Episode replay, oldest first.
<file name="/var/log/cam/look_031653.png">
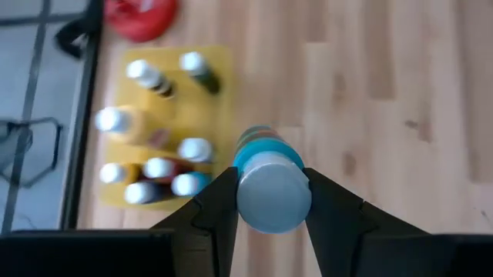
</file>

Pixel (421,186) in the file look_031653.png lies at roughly 35.4 cm from the camera.
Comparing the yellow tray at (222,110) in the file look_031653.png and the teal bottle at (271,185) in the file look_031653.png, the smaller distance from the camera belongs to the teal bottle.
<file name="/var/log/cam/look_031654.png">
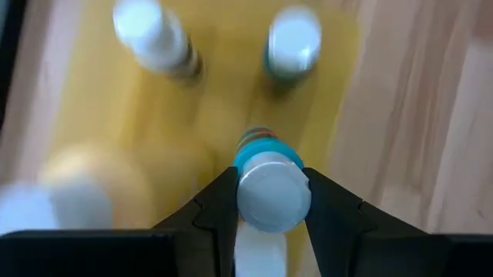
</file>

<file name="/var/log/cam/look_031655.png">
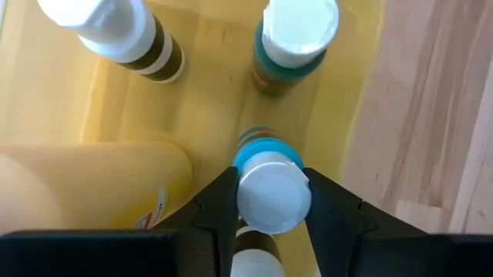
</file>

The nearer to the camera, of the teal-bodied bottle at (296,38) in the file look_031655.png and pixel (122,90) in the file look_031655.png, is the teal-bodied bottle at (296,38) in the file look_031655.png.
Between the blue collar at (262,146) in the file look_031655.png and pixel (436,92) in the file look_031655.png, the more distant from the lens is pixel (436,92) in the file look_031655.png.
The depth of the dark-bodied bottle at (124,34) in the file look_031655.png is 11.2 cm.
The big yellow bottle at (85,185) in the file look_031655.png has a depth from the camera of 8.1 cm.
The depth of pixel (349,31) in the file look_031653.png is 40.9 cm.
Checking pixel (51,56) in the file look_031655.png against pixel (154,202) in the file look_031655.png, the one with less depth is pixel (154,202) in the file look_031655.png.
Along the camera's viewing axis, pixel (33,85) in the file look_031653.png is 160.1 cm out.
